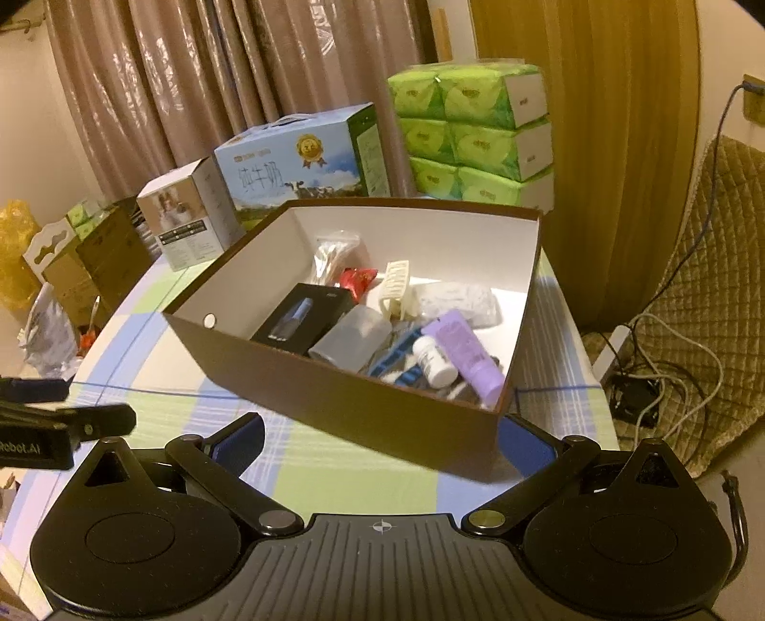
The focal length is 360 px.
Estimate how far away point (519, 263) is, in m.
0.383
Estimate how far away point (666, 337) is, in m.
0.632
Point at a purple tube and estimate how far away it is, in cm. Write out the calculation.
Location: (450, 330)
Edge pixels: (456, 368), (482, 346)
Apparent size = sqrt((482 - 456)^2 + (368 - 346)^2) = 34 px
True size: about 3.2 cm
Depth = focal length * true size / apparent size = 360 * 3.2 / 34 = 33.9 cm
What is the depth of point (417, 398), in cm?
20.9
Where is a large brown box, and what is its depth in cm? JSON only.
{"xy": [450, 240], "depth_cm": 40.7}
